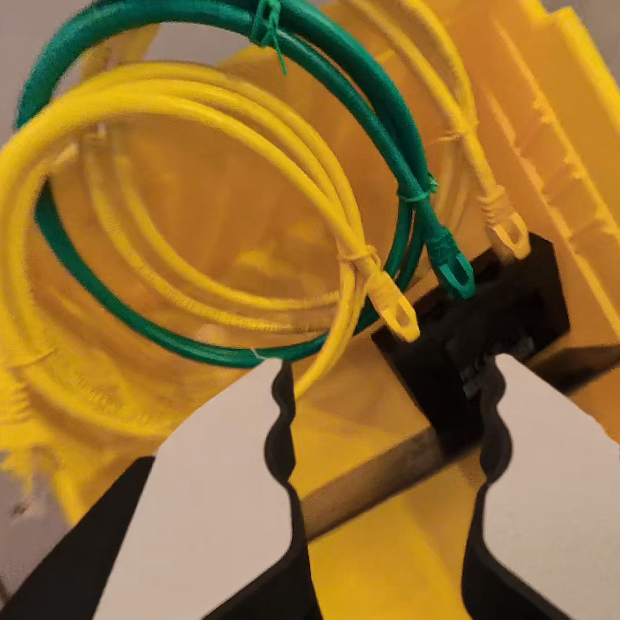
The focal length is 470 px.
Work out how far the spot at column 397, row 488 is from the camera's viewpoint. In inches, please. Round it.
~6 in

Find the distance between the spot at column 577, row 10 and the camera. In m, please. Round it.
~0.26 m

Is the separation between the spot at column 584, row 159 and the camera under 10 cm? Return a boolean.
false

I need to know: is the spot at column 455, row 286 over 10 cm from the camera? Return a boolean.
true

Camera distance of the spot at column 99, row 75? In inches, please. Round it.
~6 in

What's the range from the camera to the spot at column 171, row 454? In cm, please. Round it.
~9 cm

